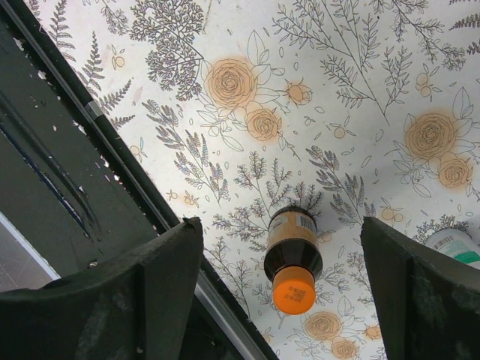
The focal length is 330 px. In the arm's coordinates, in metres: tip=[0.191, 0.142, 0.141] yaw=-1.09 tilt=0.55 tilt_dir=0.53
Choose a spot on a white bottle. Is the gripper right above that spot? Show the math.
White bottle: pixel (449, 241)
Spot straight below the gripper: (288, 153)
Error right in the picture ~ 0.142 m
Error up in the picture ~ -0.075 m
Picture right, in the arm's axes = (cos(yaw), sin(yaw)) = (cos(-1.09), sin(-1.09)) = (0.462, -0.887)
Picture up, in the arm's axes = (-sin(yaw), cos(yaw)) = (0.887, 0.462)
Move = error right * picture right + error up * picture up = 0.142 * (0.462, -0.887) + (-0.075) * (0.887, 0.462) = (-0.001, -0.161) m
Goal = tip + move = (0.191, 0.142) + (-0.001, -0.161) = (0.190, -0.019) m
Distance to move = sqrt((-0.001)**2 + (-0.161)**2) = 0.161 m
Lined up (within 0.02 m)? 0.161 >= 0.02, so no
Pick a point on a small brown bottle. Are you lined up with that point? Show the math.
Small brown bottle: pixel (292, 262)
Spot straight below the gripper: (288, 153)
Error right in the picture ~ 0.004 m
Error up in the picture ~ -0.059 m
Picture right, in the arm's axes = (cos(yaw), sin(yaw)) = (cos(-1.09), sin(-1.09)) = (0.462, -0.887)
Picture up, in the arm's axes = (-sin(yaw), cos(yaw)) = (0.887, 0.462)
Move = error right * picture right + error up * picture up = 0.004 * (0.462, -0.887) + (-0.059) * (0.887, 0.462) = (-0.050, -0.031) m
Goal = tip + move = (0.191, 0.142) + (-0.050, -0.031) = (0.141, 0.111) m
Distance to move = sqrt((-0.050)**2 + (-0.031)**2) = 0.059 m
Lined up (within 0.02 m)? 0.059 >= 0.02, so no
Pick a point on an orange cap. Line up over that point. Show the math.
Orange cap: pixel (292, 284)
Spot straight below the gripper: (288, 153)
Error right in the picture ~ 0.005 m
Error up in the picture ~ -0.064 m
Picture right, in the arm's axes = (cos(yaw), sin(yaw)) = (cos(-1.09), sin(-1.09)) = (0.462, -0.887)
Picture up, in the arm's axes = (-sin(yaw), cos(yaw)) = (0.887, 0.462)
Move = error right * picture right + error up * picture up = 0.005 * (0.462, -0.887) + (-0.064) * (0.887, 0.462) = (-0.054, -0.034) m
Goal = tip + move = (0.191, 0.142) + (-0.054, -0.034) = (0.137, 0.108) m
Distance to move = sqrt((-0.054)**2 + (-0.034)**2) = 0.064 m
Lined up already (within 0.02 m)? 0.064 >= 0.02, so no
